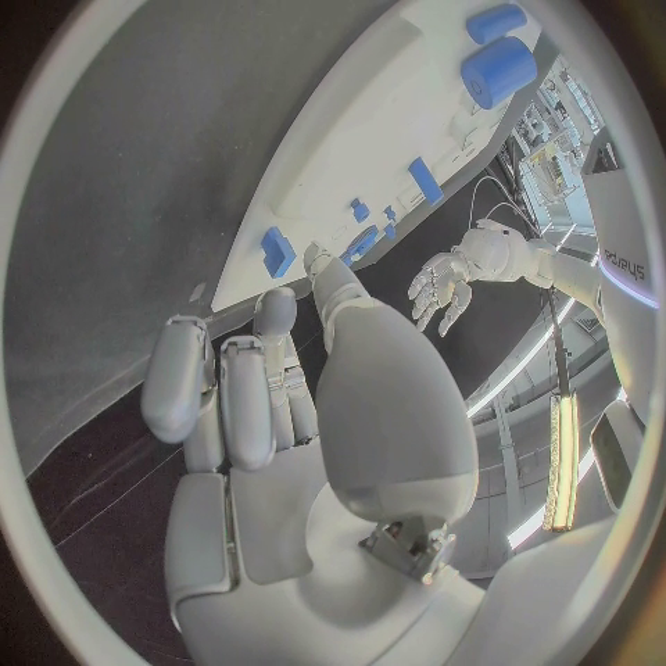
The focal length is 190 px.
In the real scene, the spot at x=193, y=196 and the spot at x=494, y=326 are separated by 156.7 cm, point to point.
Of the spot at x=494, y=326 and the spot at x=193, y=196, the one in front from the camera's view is the spot at x=193, y=196.
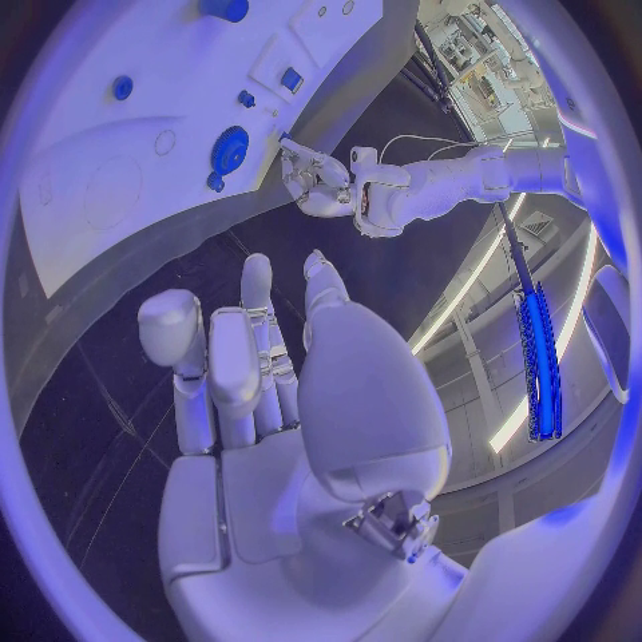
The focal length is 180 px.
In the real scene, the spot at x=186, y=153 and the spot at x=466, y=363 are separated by 316.5 cm, point to point.
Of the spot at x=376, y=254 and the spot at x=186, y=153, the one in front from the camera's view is the spot at x=186, y=153.
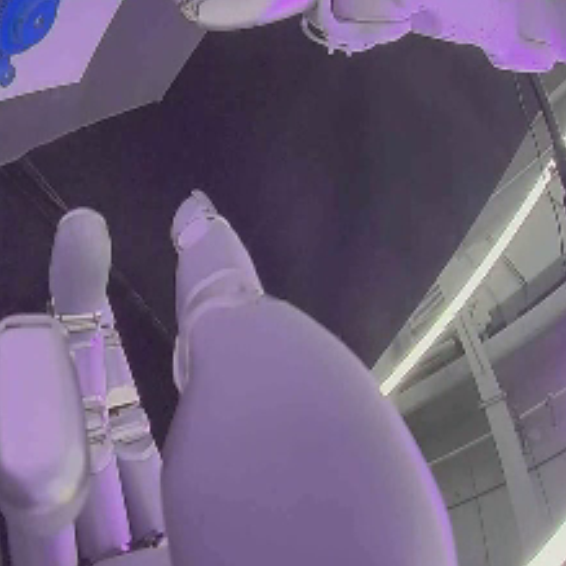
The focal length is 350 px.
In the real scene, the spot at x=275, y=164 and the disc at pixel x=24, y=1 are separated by 92.9 cm, point to point.
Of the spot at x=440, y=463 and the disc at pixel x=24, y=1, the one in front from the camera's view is the disc at pixel x=24, y=1.
